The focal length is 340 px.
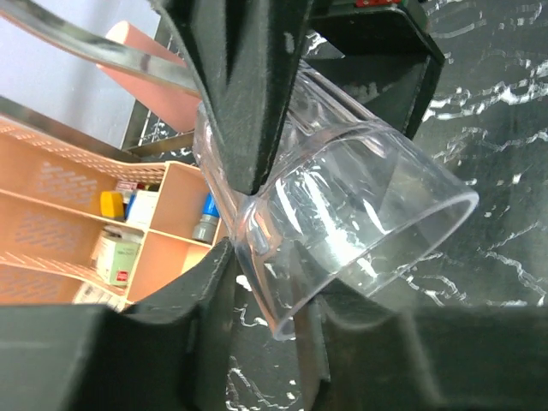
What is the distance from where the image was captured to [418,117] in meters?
0.161

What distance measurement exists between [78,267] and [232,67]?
1.735 feet

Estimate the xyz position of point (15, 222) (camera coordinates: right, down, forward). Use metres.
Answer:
(-0.375, 0.021, 0.493)

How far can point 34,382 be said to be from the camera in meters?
0.030

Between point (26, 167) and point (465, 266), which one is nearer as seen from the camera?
point (465, 266)

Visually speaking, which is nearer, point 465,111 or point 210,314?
point 210,314

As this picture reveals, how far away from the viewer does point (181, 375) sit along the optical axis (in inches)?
2.37

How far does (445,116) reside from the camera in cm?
30.3

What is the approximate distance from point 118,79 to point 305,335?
1.289 ft

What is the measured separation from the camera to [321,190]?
0.097 meters

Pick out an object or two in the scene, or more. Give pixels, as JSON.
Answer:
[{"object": "glass", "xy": [360, 206]}]

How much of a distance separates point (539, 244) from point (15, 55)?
706mm

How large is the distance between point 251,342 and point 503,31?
1.252ft

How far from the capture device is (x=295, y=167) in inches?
3.96

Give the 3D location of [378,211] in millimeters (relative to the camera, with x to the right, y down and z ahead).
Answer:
(30, 1, 90)

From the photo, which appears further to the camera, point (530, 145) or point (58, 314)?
point (530, 145)

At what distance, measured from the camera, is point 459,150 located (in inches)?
11.34

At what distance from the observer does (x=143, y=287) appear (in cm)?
37.6
